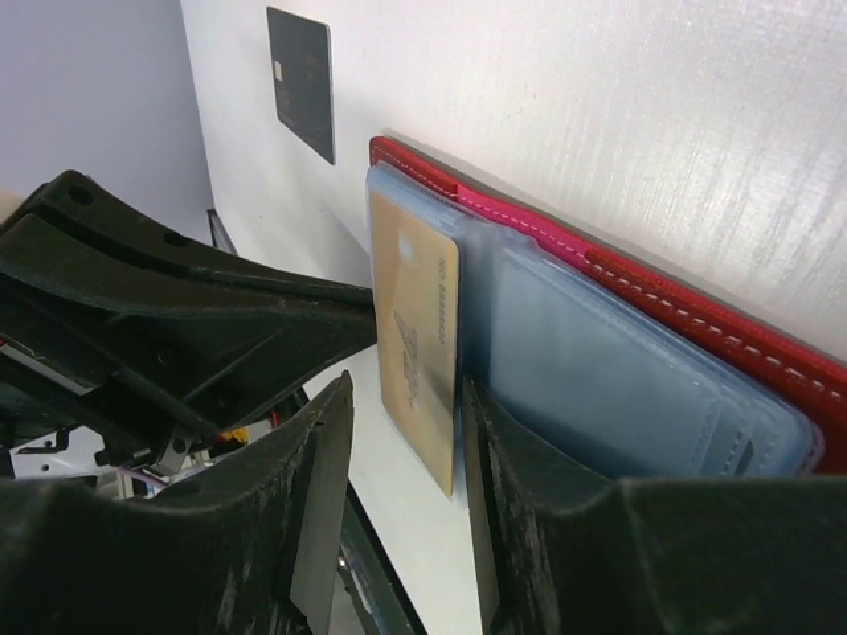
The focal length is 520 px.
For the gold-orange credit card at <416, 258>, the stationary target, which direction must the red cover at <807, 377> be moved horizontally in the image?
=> left
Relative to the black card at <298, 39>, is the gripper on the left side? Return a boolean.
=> false
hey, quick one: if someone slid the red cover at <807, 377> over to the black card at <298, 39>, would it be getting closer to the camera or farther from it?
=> farther
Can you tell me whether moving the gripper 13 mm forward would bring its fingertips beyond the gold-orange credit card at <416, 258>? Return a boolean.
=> false
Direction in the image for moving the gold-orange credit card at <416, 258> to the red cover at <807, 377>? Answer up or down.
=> down
